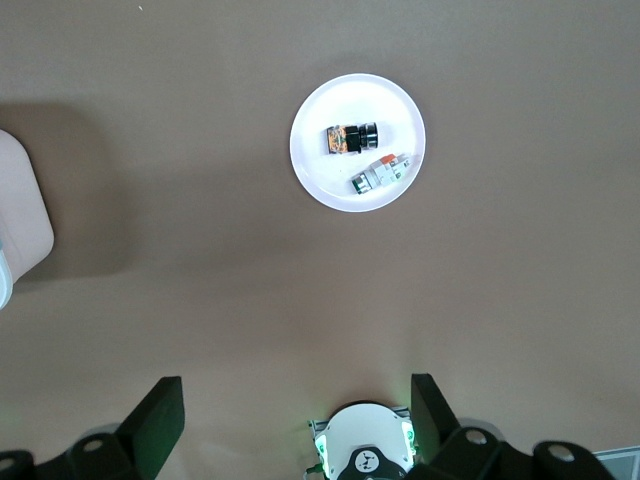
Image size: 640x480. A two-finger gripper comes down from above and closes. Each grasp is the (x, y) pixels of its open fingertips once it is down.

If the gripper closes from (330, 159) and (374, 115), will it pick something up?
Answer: Yes

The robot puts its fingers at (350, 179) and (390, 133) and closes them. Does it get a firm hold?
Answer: No

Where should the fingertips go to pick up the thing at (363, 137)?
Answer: [[349, 116], [352, 158]]

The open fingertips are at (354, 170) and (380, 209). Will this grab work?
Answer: Yes

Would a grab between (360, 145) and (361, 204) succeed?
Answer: No

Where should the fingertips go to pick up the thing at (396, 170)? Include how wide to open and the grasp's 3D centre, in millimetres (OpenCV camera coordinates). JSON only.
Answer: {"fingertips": [[366, 154], [376, 215]], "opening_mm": 89, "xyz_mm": [69, -79, 550]}

